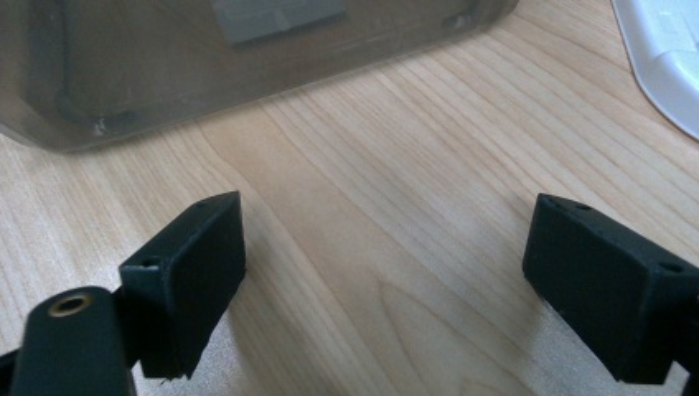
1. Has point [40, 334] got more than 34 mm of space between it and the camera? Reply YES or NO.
YES
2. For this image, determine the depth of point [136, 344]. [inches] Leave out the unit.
2.4
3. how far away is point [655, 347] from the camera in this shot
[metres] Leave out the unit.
0.061
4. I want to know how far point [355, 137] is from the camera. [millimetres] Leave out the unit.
121
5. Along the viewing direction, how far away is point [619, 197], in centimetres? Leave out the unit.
11.1
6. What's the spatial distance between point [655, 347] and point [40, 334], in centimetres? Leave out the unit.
9.7
